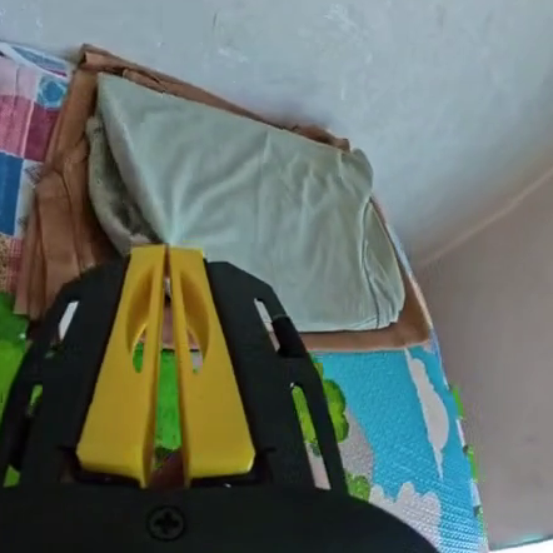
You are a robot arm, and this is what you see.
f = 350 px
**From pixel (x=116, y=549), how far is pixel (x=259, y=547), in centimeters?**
approx 2.2 centimeters

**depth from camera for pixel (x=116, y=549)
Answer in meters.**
I'd estimate 0.040 meters.

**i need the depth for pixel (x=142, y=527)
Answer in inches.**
1.7 inches.

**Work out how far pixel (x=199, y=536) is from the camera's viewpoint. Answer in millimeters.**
The camera is 46 millimeters from pixel (x=199, y=536).

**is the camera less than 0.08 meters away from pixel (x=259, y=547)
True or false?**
True

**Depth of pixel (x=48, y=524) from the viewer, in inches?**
1.5 inches from the camera.

